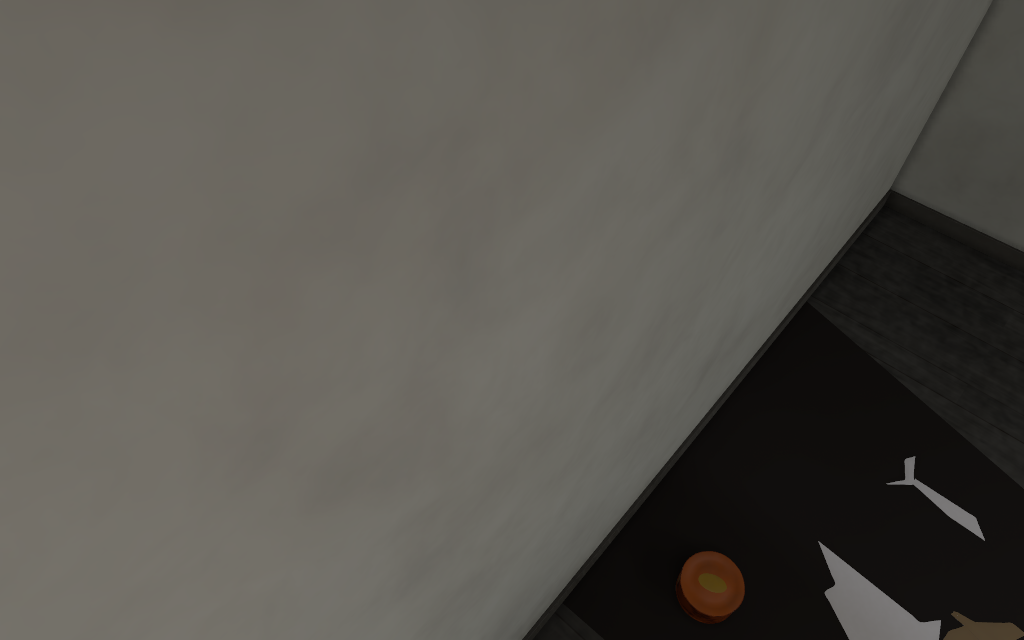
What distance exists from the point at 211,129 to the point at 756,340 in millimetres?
2136

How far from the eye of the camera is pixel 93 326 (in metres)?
0.357

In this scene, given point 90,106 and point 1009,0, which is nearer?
point 90,106

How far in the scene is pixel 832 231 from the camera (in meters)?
2.215

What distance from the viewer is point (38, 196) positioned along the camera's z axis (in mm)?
301

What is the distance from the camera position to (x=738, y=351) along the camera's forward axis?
6.854 feet

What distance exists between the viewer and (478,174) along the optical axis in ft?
1.786

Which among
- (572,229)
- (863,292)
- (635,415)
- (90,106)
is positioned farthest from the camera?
(863,292)

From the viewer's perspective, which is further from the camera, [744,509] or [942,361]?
[942,361]

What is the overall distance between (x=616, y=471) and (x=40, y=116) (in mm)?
1508

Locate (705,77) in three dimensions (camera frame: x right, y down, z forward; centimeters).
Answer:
(21.7, -27.2, 77.8)

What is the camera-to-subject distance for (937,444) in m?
2.272

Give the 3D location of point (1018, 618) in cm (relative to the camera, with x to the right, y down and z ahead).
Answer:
(144.0, 84.8, 197.4)

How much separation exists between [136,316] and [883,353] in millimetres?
2595

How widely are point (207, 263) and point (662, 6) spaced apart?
17.92 inches

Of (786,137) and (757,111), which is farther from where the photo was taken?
(786,137)

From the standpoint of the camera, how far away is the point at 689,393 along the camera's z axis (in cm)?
183.6

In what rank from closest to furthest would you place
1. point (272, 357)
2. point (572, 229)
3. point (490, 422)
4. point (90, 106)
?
point (90, 106) < point (272, 357) < point (572, 229) < point (490, 422)

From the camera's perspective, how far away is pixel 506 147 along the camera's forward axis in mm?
554

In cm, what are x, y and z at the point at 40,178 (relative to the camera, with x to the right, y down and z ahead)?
(-20.2, -6.1, 29.7)

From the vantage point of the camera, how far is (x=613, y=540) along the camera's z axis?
2.166 meters

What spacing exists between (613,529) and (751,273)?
0.936 meters

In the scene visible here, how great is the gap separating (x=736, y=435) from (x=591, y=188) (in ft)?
6.008
